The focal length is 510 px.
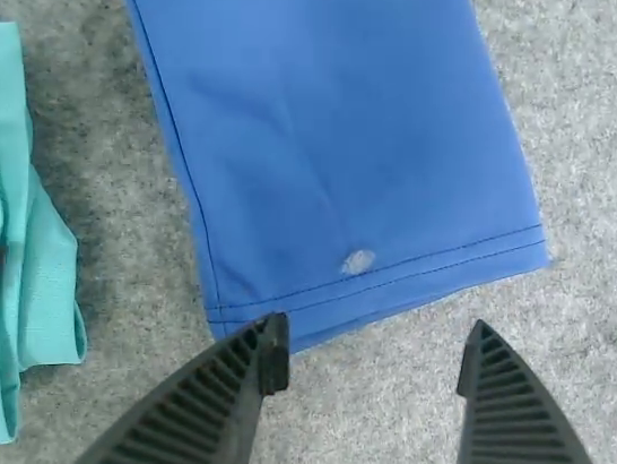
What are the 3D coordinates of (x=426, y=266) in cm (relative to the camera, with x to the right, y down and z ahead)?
(5.1, 1.5, 22.0)

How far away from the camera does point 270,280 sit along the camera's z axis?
0.671 feet

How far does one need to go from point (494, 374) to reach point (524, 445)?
2.0cm

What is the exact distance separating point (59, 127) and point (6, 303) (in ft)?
0.247

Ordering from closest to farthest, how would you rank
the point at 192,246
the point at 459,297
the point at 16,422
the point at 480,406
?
the point at 480,406 < the point at 16,422 < the point at 192,246 < the point at 459,297

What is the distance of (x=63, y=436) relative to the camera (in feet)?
0.691

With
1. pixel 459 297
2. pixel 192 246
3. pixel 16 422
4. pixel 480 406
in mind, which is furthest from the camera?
pixel 459 297

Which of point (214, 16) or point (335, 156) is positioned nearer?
point (214, 16)

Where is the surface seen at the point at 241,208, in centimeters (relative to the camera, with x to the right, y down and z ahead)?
(-2.6, -0.9, 19.9)

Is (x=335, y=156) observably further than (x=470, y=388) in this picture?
Yes

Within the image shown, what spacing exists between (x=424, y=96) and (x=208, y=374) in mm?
164

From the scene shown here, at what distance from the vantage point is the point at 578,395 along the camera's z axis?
26.0 centimetres

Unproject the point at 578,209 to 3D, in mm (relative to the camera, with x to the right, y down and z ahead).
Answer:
(140, -11, 262)

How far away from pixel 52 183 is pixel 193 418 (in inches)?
6.11

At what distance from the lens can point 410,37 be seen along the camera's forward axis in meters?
0.222

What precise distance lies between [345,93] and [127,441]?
167 millimetres

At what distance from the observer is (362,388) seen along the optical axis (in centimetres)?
23.7

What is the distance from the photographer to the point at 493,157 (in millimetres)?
224

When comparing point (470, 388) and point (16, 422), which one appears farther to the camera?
point (16, 422)

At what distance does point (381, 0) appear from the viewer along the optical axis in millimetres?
219

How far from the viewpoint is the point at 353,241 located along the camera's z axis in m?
0.214

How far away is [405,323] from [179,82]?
14.6cm

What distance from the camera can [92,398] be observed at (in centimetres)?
21.3
